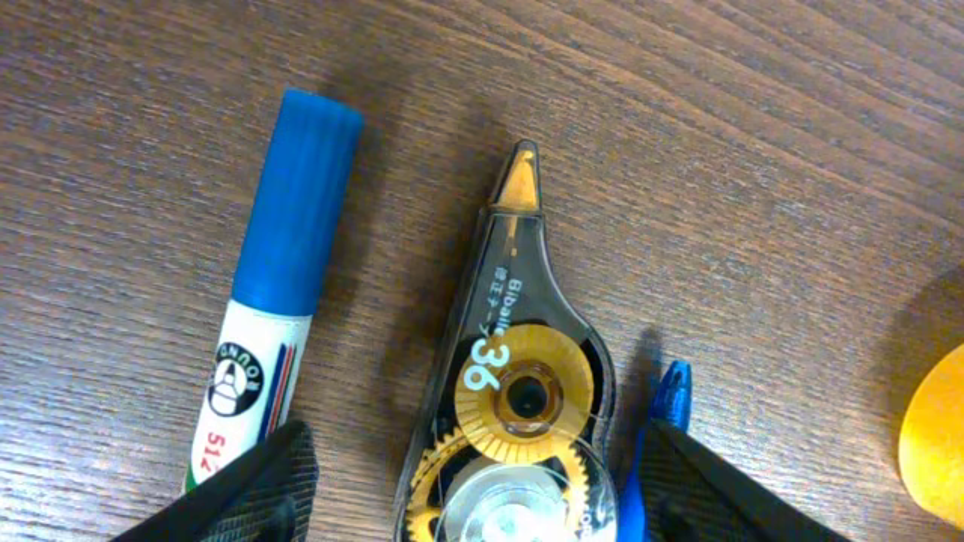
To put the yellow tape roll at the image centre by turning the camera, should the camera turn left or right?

Right.

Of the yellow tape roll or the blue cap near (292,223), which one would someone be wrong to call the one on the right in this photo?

The blue cap.

